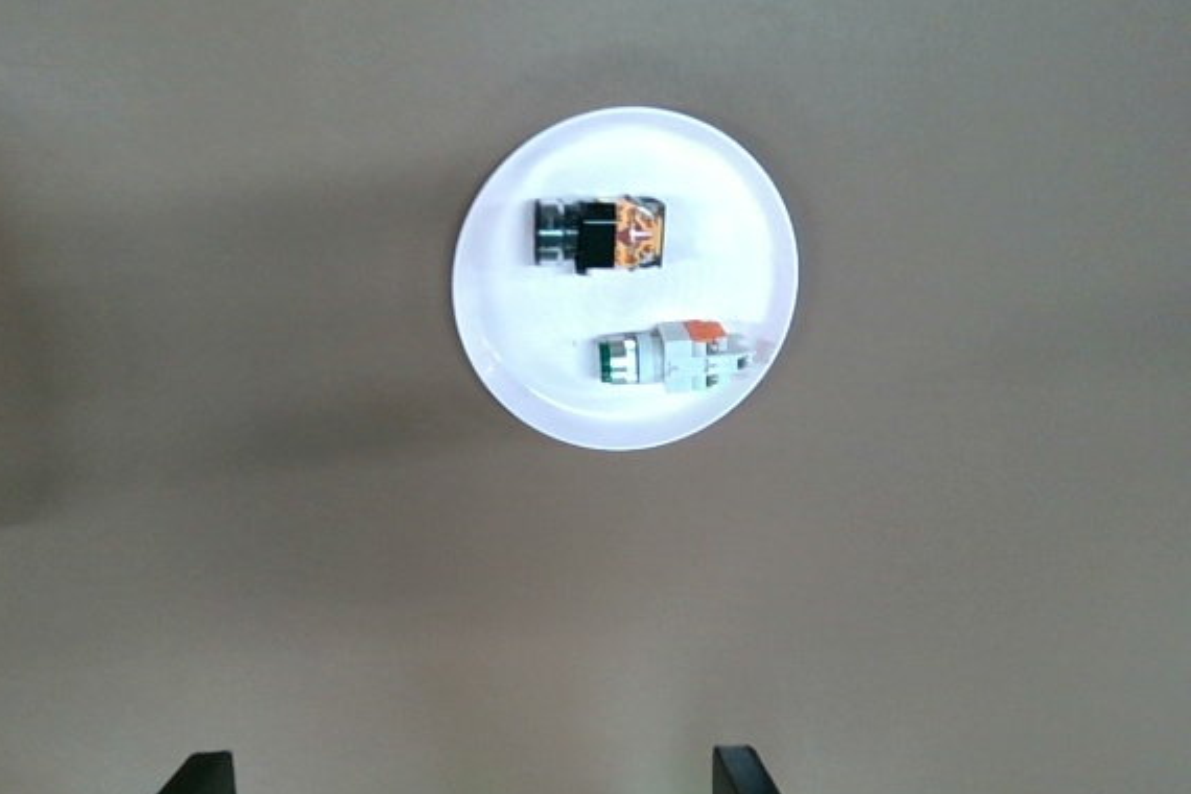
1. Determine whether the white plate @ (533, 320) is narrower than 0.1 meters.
nope
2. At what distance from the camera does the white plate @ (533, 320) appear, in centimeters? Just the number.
45.6
